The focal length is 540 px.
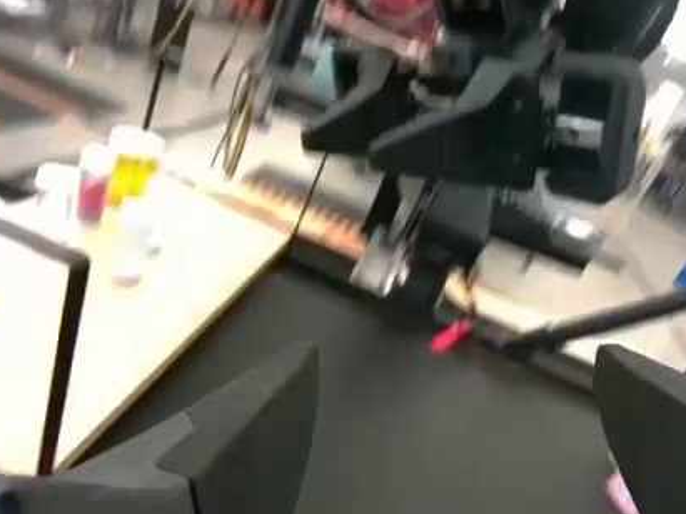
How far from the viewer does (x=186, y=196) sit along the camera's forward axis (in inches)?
24.92

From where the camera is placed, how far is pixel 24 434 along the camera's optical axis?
306mm

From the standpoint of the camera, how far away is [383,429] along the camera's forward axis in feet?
1.533

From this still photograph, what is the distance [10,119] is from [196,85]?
1792 mm

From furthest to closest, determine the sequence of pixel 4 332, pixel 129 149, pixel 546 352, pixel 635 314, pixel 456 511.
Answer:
pixel 546 352 > pixel 635 314 > pixel 129 149 > pixel 456 511 > pixel 4 332

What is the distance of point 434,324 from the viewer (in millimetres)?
653

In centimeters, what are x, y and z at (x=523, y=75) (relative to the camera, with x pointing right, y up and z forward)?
(7.7, 7.7, 22.5)

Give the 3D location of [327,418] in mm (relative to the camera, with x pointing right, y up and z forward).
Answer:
(-12, -136, 458)

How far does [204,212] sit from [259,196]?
20.7cm

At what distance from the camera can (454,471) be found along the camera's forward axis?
0.451 metres

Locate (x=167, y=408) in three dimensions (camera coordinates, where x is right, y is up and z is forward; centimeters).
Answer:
(-12.8, -11.2, 41.4)

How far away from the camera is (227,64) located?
184.53 inches

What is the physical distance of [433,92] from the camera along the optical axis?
0.946ft

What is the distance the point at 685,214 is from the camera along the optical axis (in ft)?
12.612

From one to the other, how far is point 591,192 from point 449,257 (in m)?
0.378

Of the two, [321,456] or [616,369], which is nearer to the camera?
[616,369]

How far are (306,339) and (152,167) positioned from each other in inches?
8.71

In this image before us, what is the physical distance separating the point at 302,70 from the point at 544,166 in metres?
0.818

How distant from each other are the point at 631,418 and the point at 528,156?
0.566ft

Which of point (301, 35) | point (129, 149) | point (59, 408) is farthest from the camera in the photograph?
point (301, 35)

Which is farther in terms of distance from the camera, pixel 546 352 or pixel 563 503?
pixel 546 352

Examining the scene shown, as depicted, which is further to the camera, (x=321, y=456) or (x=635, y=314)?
(x=635, y=314)

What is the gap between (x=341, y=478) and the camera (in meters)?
0.406
